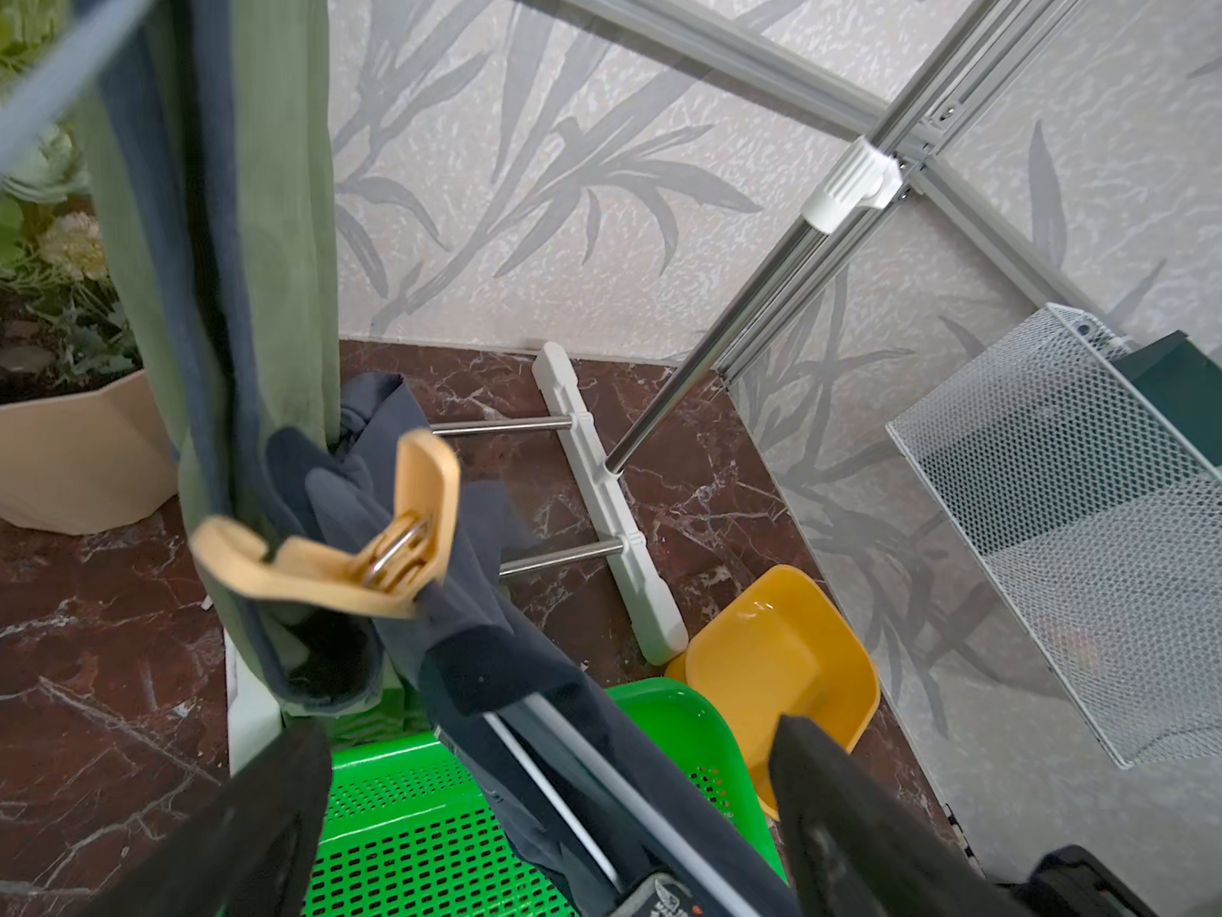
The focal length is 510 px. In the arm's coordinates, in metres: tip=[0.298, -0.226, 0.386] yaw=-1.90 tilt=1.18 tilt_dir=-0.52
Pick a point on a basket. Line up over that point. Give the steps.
Basket: pixel (416, 851)
Where the gripper would land: (336, 852)
Error right in the image ≈ 0.056 m
Error up in the image ≈ 0.001 m
Image right, in the arm's axes = (cos(yaw), sin(yaw)) = (cos(-1.90), sin(-1.90)) = (-0.323, -0.946)
Image up, in the arm's axes = (-sin(yaw), cos(yaw)) = (0.946, -0.323)
Move = error right × image right + error up × image up = 0.056 × (-0.323, -0.946) + 0.001 × (0.946, -0.323) = (-0.017, -0.053) m
Target = tip + move = (0.298, -0.226) + (-0.017, -0.053) = (0.281, -0.279) m
Length of the move = √((-0.017)² + (-0.053)²) = 0.056 m
Lined up before the move (within 0.02 m)? 0.056 ≥ 0.02, so no
